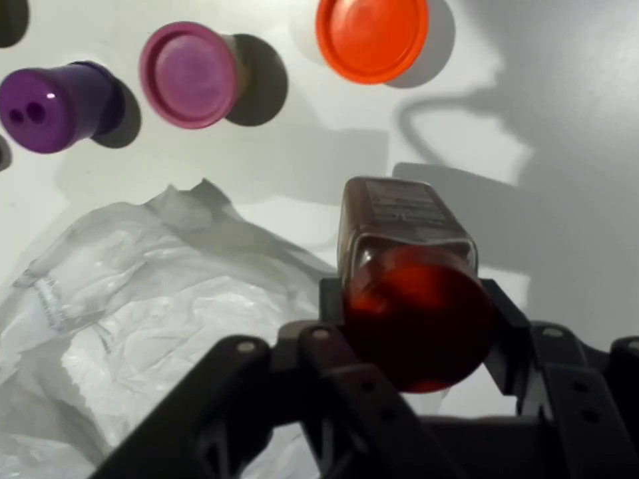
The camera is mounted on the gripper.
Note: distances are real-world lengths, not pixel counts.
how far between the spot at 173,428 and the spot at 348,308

6.1 centimetres

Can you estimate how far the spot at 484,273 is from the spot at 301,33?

18.5 centimetres

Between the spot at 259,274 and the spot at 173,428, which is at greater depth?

the spot at 259,274

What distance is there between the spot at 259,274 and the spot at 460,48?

18.6 centimetres

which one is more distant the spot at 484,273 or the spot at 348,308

the spot at 484,273

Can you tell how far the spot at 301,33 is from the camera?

27.5 centimetres

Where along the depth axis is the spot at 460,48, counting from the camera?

26.4 centimetres

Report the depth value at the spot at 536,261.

30.5 centimetres

